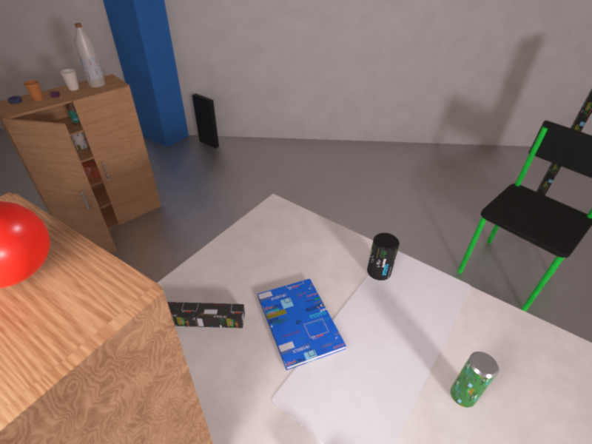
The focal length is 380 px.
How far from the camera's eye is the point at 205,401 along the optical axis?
0.79 meters

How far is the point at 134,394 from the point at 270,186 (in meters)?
2.57

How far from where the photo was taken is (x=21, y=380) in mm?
299

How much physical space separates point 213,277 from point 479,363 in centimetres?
65.9

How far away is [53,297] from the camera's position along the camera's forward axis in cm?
36.0

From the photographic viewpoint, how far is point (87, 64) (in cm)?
204.2

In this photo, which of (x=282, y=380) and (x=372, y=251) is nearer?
(x=282, y=380)

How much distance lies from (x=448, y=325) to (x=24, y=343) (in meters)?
0.87

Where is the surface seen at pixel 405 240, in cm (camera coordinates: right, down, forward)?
(71.3, 11.8, 250.6)

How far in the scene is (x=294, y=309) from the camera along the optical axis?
3.091ft

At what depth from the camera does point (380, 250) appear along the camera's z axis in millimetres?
962

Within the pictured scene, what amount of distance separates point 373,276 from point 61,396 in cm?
82.3

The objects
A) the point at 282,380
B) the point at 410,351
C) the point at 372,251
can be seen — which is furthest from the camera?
the point at 372,251

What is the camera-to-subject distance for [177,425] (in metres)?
0.50

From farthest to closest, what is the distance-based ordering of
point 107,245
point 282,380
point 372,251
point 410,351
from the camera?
point 107,245
point 372,251
point 410,351
point 282,380

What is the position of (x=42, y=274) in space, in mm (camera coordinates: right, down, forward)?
(-251, 52, 380)

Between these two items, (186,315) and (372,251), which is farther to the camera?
(372,251)

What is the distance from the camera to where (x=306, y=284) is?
100.2cm

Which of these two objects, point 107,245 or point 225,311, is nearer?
point 225,311

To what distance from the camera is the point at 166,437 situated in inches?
18.98

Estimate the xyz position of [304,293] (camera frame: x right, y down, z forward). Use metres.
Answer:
(0.022, 0.182, 0.980)

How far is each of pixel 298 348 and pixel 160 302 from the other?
0.55m

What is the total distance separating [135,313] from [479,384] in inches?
25.75
